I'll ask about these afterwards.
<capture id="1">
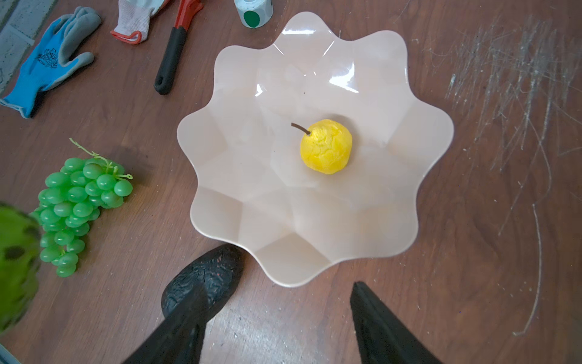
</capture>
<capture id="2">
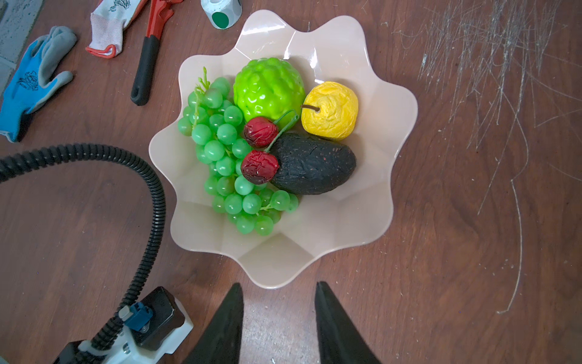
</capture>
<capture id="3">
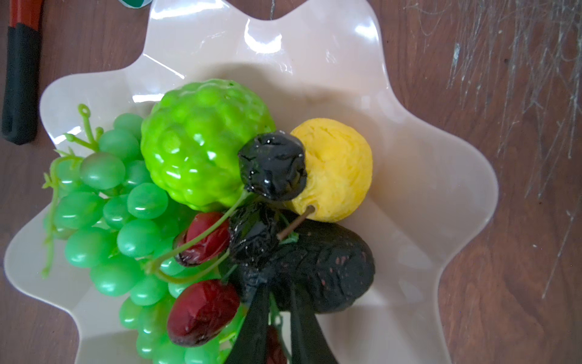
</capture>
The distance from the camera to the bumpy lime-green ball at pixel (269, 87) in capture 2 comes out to 184 mm.
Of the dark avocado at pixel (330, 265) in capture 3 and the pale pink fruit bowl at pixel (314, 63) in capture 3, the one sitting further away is the pale pink fruit bowl.
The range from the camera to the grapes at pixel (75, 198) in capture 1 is 247 mm.
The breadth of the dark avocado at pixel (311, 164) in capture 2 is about 69 mm.
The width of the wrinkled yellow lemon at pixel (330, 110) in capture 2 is 51 mm.
